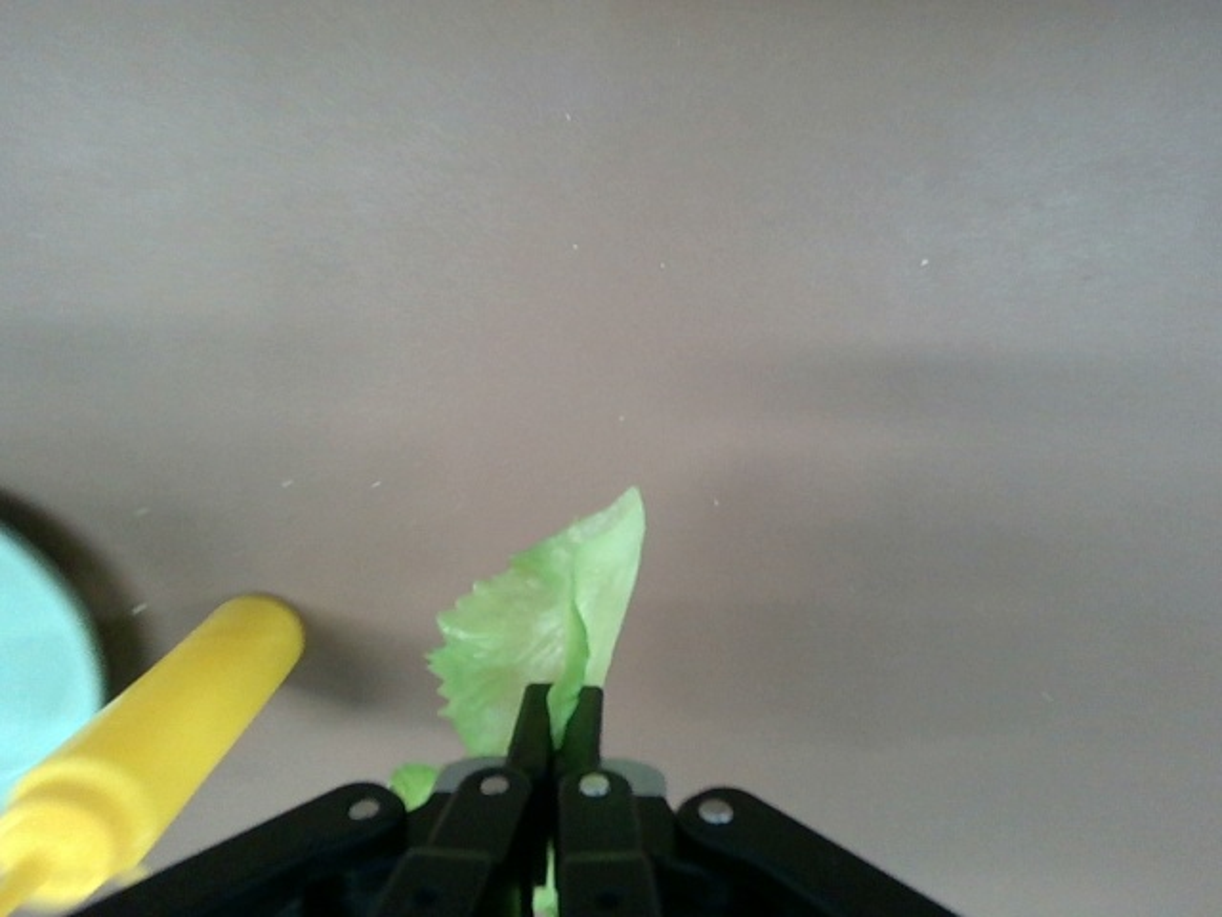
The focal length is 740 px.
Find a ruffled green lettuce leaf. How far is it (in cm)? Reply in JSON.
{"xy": [560, 608], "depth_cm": 17.1}
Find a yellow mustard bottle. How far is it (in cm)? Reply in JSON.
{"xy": [149, 744], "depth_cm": 26.3}
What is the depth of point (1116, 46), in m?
0.32
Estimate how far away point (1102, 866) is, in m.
0.43
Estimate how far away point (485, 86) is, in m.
0.31
